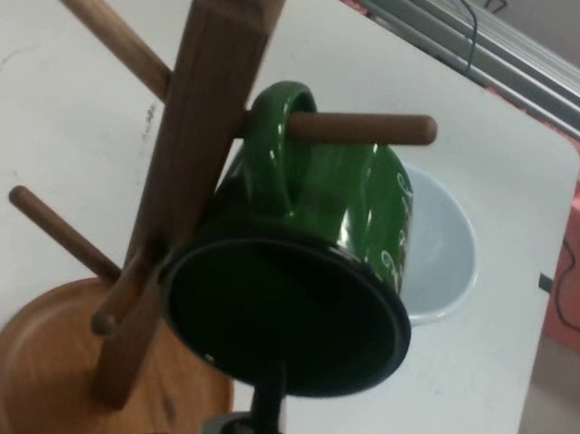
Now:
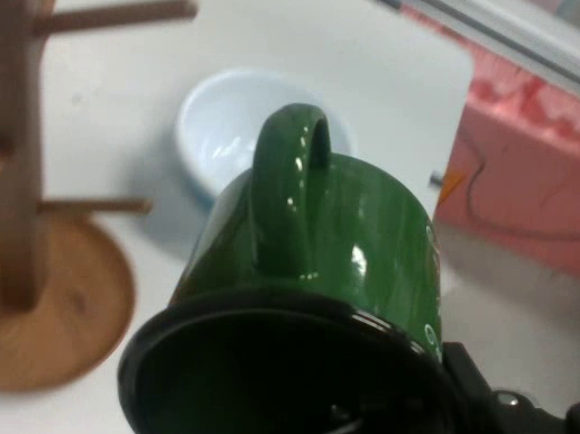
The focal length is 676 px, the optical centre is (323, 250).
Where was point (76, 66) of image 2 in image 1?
hidden
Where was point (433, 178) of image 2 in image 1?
[542, 283]
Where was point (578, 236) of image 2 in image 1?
out of view
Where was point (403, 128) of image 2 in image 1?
[510, 224]
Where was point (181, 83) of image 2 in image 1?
hidden
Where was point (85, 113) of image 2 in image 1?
hidden
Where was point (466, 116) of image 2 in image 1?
hidden
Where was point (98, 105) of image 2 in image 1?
hidden
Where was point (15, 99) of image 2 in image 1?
[189, 198]
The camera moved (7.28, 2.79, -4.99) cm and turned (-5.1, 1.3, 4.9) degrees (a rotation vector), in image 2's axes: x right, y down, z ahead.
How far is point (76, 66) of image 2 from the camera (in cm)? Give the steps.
Match in image 1: hidden, so can't triangulate
Estimated depth ≈ 58.2 cm
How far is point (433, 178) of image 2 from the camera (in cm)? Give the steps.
Match in image 1: (542, 283)
Lens distortion: small
Corrected for the turn = (542, 283) rotated by (5.1, -1.3, -4.9) degrees = (525, 205)
Parallax in x = 525 − 433 = 92 px
Pixels from centre = 525 − 323 = 202 px
Depth = (focal length × move right − pixels from centre × move ahead) / parallax = (676 × 7.28 − 202 × (-4.99)) / 92 = (4921.28 − (-1007.98)) / 92 = 5929.26 / 92 = 64.4 cm
